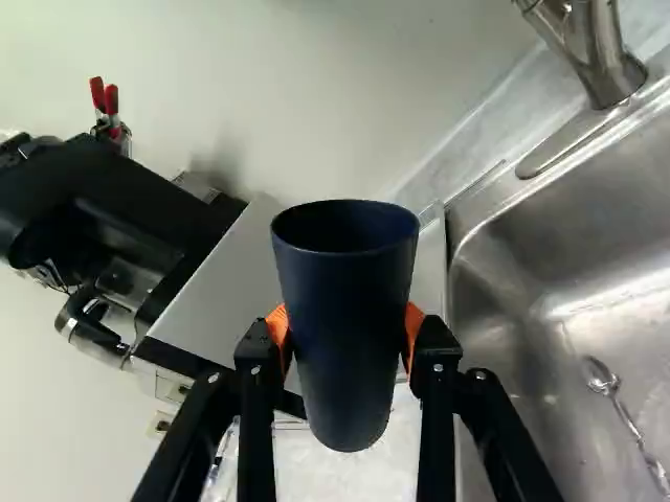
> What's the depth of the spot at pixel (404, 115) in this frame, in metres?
0.439 m from the camera.
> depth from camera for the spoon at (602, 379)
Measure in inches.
That's 12.8 in.
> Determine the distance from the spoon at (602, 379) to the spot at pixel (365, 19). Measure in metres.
That's roughly 0.599 m.
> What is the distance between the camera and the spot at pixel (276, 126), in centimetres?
Around 50.4 cm.
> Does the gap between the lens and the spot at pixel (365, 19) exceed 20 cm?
yes
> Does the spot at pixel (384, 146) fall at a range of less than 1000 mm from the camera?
yes
